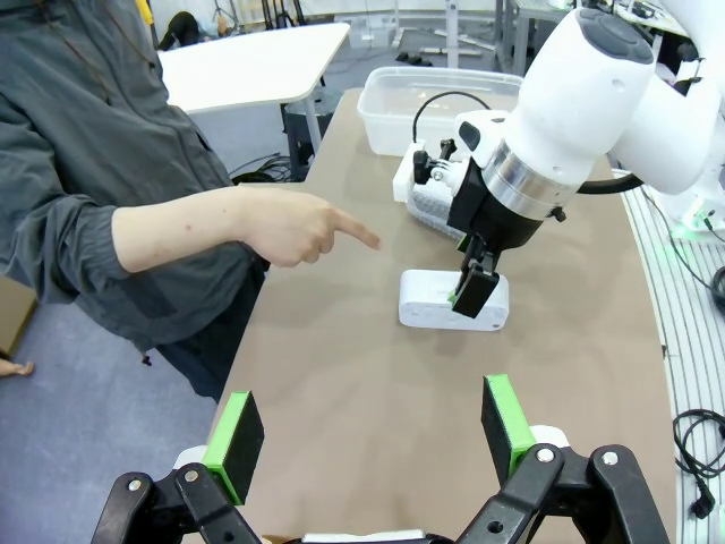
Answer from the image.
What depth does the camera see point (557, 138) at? 27.1 cm
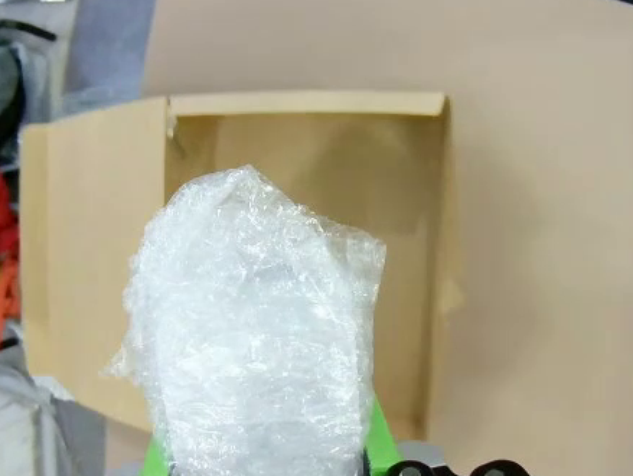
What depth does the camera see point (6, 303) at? 135.2 cm
